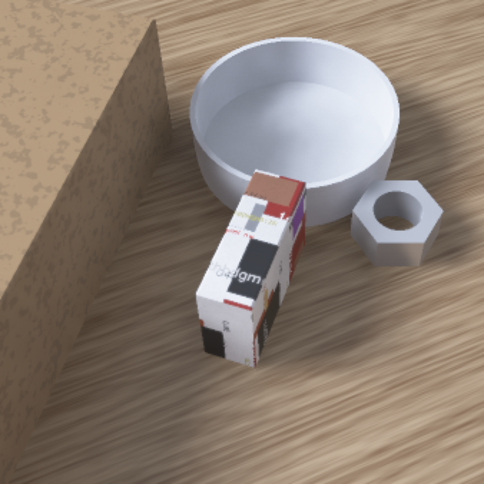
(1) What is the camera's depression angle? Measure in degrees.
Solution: 54
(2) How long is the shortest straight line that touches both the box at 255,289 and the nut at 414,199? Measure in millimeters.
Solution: 20
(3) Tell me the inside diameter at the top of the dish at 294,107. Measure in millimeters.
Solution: 85
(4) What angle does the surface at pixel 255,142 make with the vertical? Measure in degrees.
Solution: 90
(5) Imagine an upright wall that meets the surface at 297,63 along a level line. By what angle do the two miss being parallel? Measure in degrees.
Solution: 3
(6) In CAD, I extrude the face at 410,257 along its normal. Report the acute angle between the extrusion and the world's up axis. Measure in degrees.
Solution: 90
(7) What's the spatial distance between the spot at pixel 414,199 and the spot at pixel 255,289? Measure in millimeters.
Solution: 92
